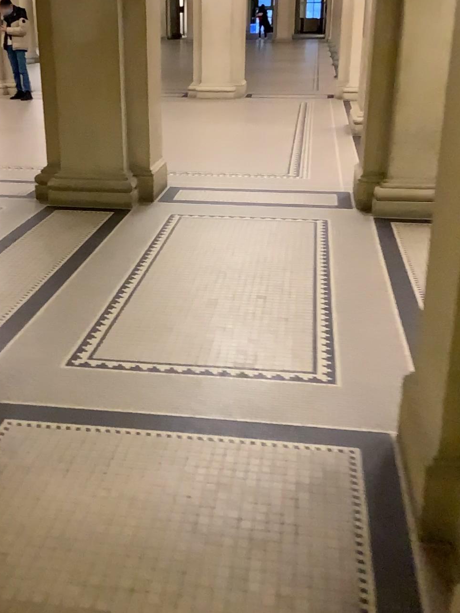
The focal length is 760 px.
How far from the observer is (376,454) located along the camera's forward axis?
9.06 feet

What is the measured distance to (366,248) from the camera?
502 cm

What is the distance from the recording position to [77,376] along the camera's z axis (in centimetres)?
330

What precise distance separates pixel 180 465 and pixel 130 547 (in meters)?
0.46

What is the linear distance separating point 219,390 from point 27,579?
49.9 inches

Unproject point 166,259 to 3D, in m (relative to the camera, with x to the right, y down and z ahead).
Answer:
(-0.40, -0.30, 4.76)

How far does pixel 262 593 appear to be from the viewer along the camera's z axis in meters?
2.11

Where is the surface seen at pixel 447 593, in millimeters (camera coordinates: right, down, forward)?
(580, 765, 2090)

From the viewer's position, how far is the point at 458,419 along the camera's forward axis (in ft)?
7.19

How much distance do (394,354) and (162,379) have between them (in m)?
1.08

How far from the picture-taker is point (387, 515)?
7.99 ft

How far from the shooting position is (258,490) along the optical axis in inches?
100

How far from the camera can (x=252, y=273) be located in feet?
14.9

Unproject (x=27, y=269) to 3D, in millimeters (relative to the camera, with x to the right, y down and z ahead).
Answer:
(-1229, -224, 4530)

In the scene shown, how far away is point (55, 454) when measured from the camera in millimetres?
2721
